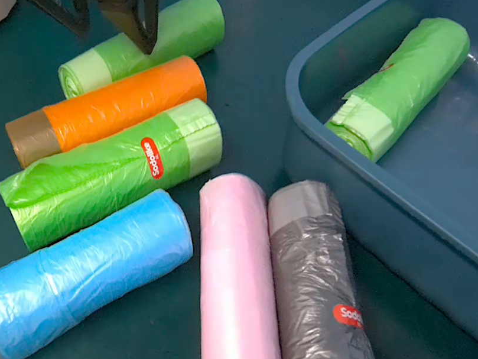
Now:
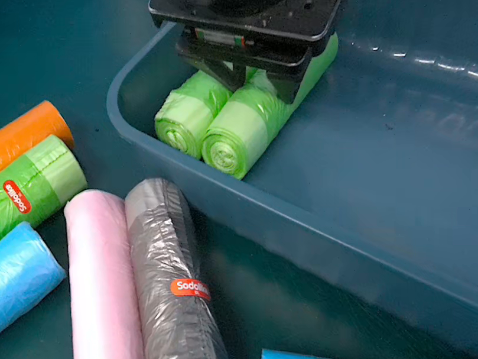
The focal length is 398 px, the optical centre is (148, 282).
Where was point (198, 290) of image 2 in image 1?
[360, 322]
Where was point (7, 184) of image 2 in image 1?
[146, 141]
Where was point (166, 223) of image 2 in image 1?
[335, 237]
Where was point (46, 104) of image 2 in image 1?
[188, 61]
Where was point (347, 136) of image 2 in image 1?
out of view
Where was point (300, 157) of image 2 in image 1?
[456, 199]
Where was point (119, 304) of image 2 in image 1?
[264, 311]
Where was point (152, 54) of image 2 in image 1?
[336, 41]
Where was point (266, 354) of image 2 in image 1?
out of view
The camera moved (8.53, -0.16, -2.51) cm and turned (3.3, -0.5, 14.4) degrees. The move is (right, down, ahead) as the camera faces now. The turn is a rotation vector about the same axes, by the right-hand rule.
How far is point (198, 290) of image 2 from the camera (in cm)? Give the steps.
Same point in image 1: (360, 322)
Lens distortion: small
Without the rotation = (360, 322) rotated by (-3.3, 0.5, -14.4) degrees = (371, 290)
Shift in x = 371 - 198 = 173 px
Pixels from centre = 371 - 148 = 223 px
Depth = (focal length * move right - pixels from centre * move ahead) / shift = (398 * 8.53 - 223 * (-2.51)) / 173 = (3394.94 - (-559.73)) / 173 = 3954.67 / 173 = 22.9 cm
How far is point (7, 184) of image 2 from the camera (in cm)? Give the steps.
Same point in image 1: (146, 141)
Lens distortion: small, but non-square pixels can throw off triangulation
Depth by eye ≈ 29.3 cm
